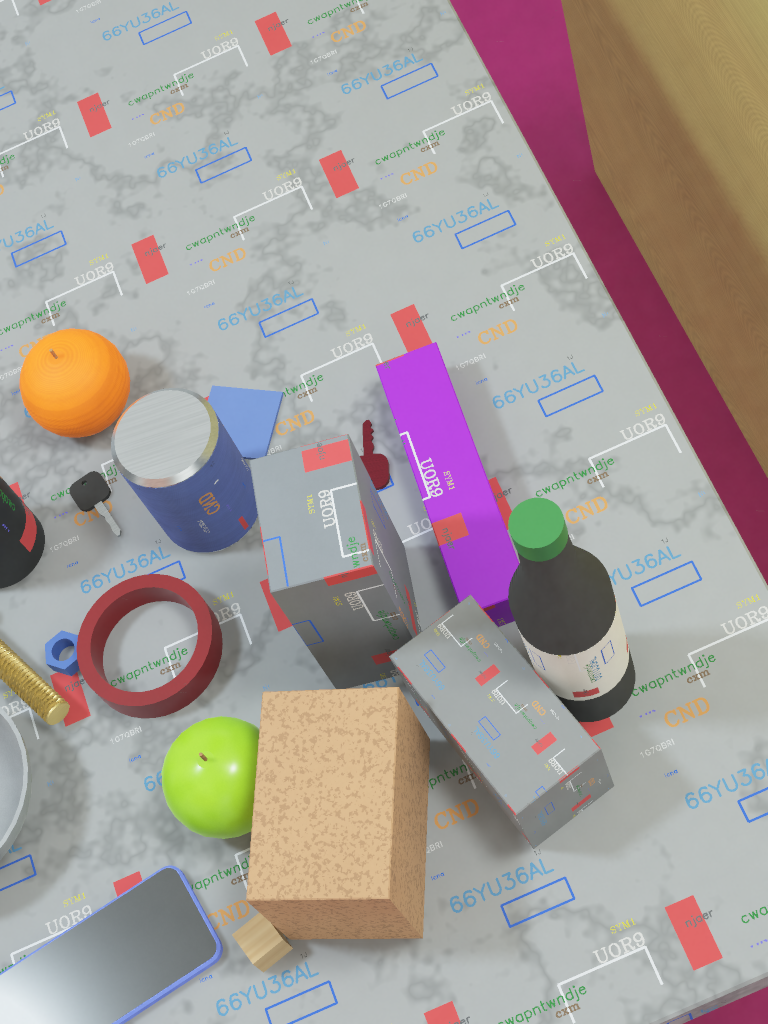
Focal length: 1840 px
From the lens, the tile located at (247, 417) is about 4.3 feet away.
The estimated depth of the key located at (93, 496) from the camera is 4.3 feet.
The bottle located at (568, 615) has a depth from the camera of 3.4 feet.
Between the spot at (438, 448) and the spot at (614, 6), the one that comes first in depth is the spot at (438, 448).
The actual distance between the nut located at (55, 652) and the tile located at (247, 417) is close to 0.7 feet.
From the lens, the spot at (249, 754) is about 3.8 feet away.
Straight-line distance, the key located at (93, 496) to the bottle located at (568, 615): 1.4 feet.
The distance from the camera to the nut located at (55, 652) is 4.2 feet.
